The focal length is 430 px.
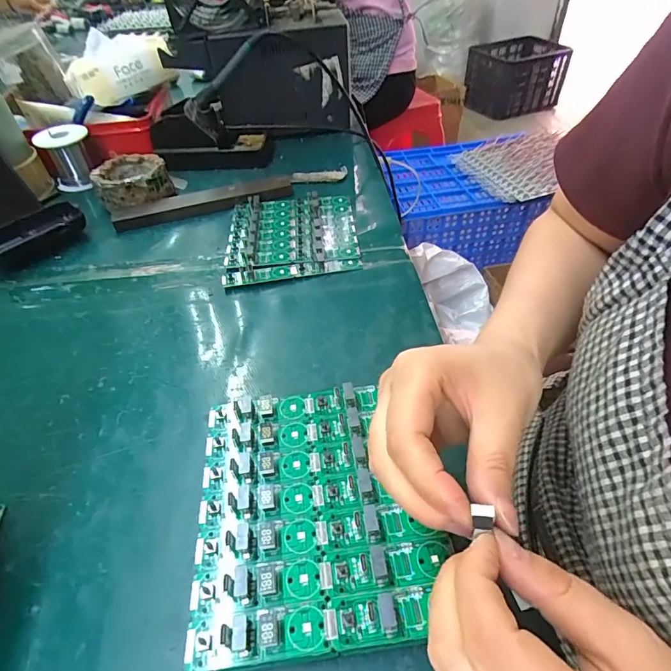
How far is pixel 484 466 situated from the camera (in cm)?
18.0

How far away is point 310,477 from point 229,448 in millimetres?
57

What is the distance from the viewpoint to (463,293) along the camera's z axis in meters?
1.079

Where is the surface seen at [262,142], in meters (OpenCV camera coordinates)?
(-0.103, -0.274, 0.619)

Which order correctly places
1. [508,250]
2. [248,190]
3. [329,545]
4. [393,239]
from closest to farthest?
[329,545] → [393,239] → [248,190] → [508,250]

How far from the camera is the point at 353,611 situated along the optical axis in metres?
0.215

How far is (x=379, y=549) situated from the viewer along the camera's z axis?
0.223m

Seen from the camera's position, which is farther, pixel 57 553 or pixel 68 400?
pixel 68 400

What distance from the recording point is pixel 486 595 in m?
0.137

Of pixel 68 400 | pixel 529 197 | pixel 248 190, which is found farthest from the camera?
pixel 529 197

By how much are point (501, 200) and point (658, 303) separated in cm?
103.8

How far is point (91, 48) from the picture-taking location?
58.8 centimetres

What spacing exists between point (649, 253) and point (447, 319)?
0.890 meters

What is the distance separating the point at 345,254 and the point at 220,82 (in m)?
0.331

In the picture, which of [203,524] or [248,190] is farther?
[248,190]

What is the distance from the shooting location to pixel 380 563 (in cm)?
22.0

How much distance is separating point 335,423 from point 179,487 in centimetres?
10.9

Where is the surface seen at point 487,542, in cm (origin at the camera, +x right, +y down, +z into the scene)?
(5.4, 7.3, 15.4)

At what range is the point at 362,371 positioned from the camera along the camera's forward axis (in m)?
0.340

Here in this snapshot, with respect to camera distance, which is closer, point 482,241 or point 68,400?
point 68,400

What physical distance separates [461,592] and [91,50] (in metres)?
0.747

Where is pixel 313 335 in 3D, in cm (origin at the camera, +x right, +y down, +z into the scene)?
(-1.9, 0.0, 37.1)

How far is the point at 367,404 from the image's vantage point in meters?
0.300
